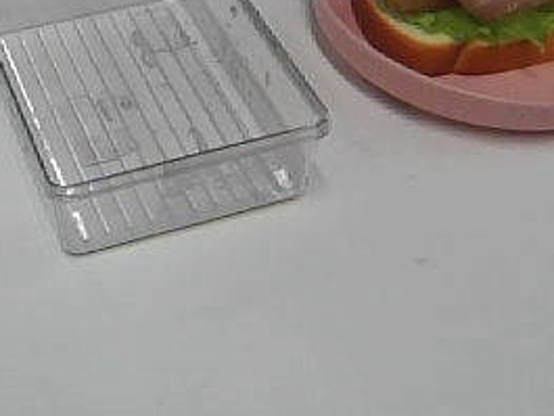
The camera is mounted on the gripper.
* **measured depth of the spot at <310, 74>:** 23 inches
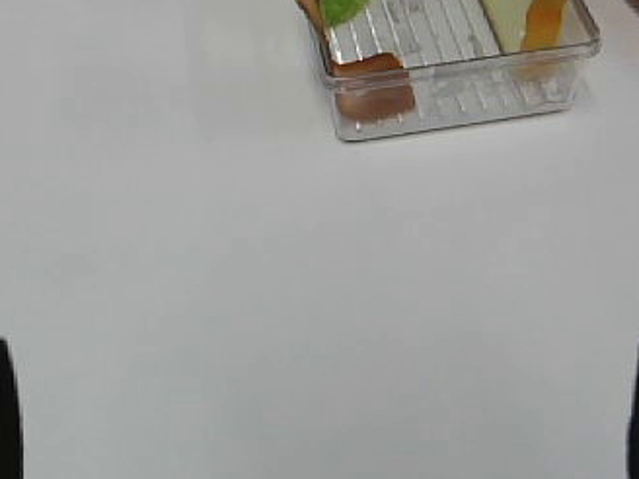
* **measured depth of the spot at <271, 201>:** 18 inches
